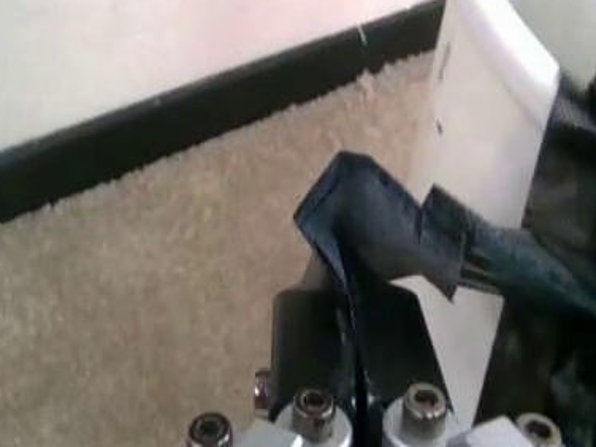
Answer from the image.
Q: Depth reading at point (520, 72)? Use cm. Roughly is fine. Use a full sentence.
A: Point (520, 72) lies at roughly 16cm from the camera.
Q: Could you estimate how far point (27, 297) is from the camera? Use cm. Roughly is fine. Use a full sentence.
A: Seen from the camera, point (27, 297) lies at a depth of 39cm.
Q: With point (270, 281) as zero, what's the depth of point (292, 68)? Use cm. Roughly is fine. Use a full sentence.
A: The extra depth of point (292, 68) over point (270, 281) is 10cm.
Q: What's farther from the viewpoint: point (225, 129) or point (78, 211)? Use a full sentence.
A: Of the two, point (225, 129) and point (78, 211), the farther is point (225, 129).
